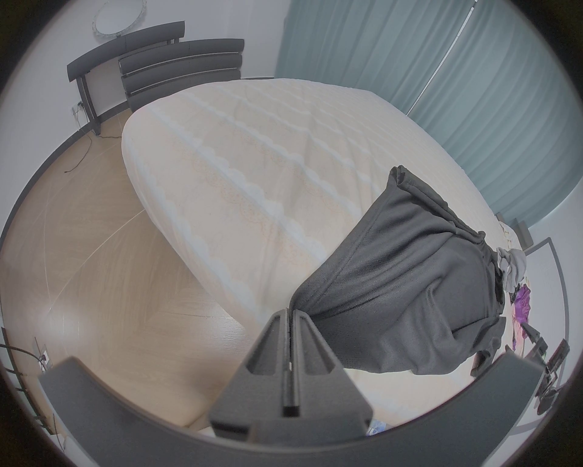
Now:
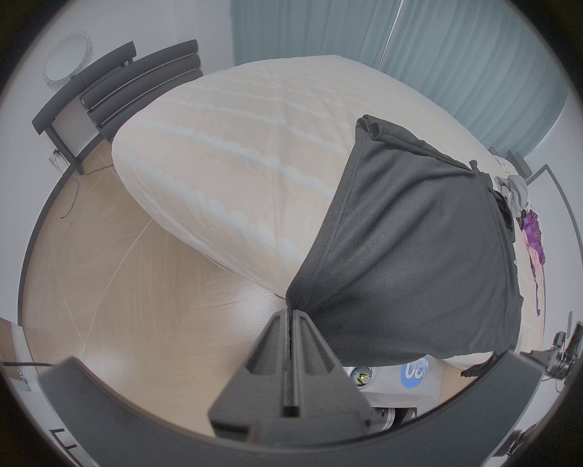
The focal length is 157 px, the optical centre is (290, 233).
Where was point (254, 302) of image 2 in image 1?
[227, 322]
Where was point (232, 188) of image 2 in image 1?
[223, 231]
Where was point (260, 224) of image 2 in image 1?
[243, 283]
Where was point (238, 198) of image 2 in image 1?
[226, 245]
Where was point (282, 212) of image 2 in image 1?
[270, 276]
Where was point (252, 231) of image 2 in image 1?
[232, 287]
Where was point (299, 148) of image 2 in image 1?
[309, 198]
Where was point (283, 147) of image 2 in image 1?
[292, 192]
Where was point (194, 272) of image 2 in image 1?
[174, 274]
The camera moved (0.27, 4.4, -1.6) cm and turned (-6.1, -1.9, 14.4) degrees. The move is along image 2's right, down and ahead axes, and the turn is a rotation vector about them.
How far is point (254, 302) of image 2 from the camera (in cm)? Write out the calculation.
In image 1: (227, 322)
Lens distortion: too large to triangulate
Depth by eye ~ 49.0 cm
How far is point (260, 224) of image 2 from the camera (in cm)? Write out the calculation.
In image 1: (243, 283)
Lens distortion: small
With the camera's turn undone = (243, 283) rotated by (6.1, 1.9, -14.4) degrees = (261, 274)
Parallax in y = 274 - 224 = 50 px
Pixels from centre = 274 - 233 = 41 px
Depth = (focal length * move down - pixels from centre * move ahead) / parallax = (157 * 4.4 - 41 * (-1.6)) / 50 = (690.8 - (-65.6)) / 50 = 756.4 / 50 = 15.1 cm
